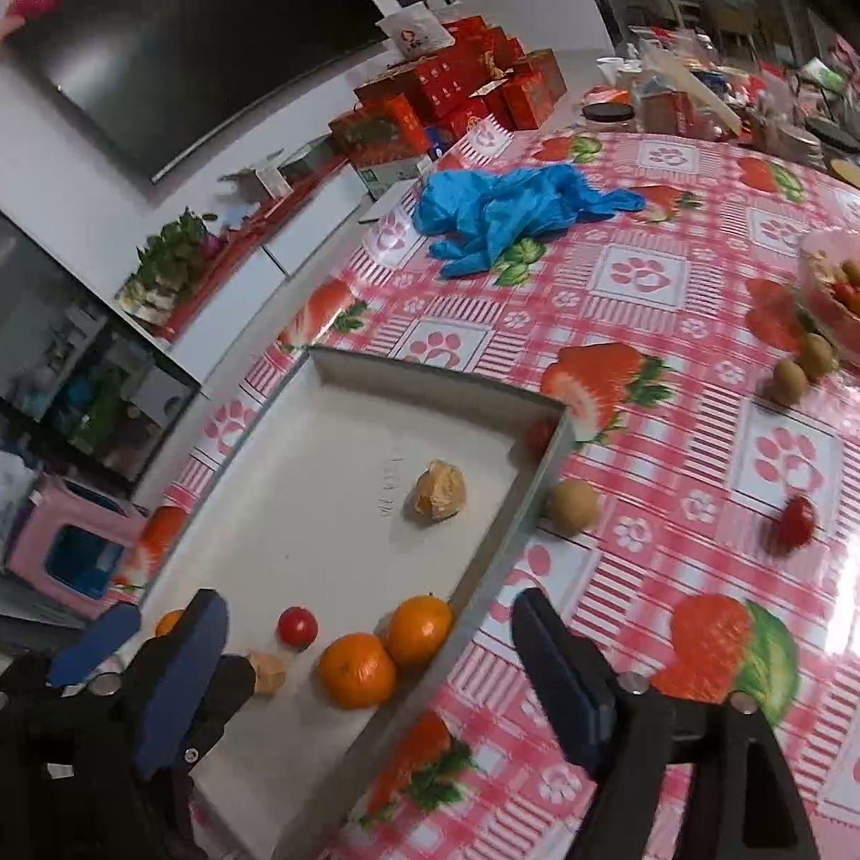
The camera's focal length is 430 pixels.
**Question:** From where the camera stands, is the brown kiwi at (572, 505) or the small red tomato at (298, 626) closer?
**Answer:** The brown kiwi.

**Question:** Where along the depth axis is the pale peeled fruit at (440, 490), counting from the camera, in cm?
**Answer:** 22.2cm.

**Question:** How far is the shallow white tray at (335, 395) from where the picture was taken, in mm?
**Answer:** 333mm.

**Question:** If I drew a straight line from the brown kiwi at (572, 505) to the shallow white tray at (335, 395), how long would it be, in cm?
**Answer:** 20.4cm.

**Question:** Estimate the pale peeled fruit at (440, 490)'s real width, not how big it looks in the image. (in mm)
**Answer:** 28mm.

